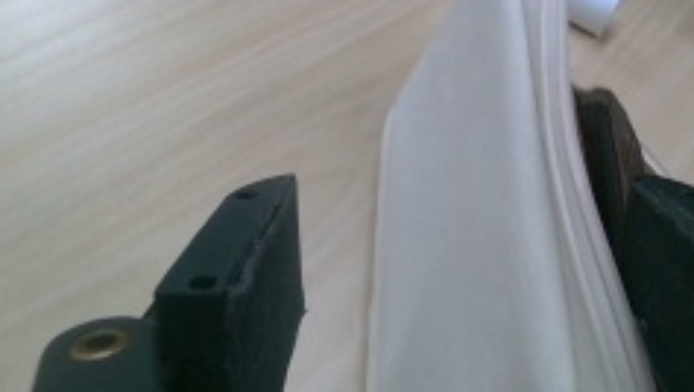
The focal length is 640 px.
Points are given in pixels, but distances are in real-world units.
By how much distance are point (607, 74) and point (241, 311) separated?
0.296 m

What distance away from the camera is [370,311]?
8.76 inches

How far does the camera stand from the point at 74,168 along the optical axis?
0.241 m

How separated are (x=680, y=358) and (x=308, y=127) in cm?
20.3

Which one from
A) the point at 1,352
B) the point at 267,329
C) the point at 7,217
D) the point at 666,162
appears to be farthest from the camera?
the point at 666,162

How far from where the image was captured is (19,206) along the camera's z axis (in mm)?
229

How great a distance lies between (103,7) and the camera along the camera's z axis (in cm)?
29.2

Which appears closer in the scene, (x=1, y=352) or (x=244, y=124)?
(x=1, y=352)

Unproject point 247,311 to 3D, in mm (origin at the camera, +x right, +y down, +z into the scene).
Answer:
(-12, 14, 77)

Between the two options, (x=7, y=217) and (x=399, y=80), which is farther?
(x=399, y=80)

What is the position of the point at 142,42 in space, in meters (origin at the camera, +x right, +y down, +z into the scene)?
(-0.088, -0.067, 0.283)

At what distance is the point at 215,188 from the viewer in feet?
0.801

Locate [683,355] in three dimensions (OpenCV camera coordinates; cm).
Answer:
(4.4, 2.1, 8.0)

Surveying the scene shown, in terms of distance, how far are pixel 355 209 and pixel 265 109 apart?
0.061 m

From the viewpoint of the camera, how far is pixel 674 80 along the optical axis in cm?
32.6

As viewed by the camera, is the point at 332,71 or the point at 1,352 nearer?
the point at 1,352

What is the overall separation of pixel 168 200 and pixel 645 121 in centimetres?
22.6

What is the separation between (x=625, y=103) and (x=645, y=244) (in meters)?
0.243

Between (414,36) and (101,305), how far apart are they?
19.0 centimetres

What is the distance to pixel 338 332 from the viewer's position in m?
0.217

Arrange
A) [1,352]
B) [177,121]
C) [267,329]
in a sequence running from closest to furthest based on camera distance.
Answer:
1. [267,329]
2. [1,352]
3. [177,121]

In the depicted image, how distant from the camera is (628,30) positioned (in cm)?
34.7

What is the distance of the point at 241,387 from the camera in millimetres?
76
